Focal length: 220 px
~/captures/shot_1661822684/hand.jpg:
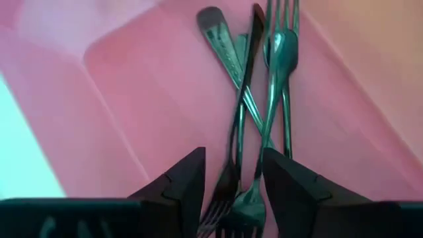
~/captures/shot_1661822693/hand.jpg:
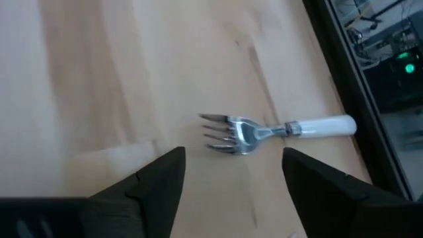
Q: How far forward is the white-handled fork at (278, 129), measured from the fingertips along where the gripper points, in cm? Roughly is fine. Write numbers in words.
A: Five centimetres.
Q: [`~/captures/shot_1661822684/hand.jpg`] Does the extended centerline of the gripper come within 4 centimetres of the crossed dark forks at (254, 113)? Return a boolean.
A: True
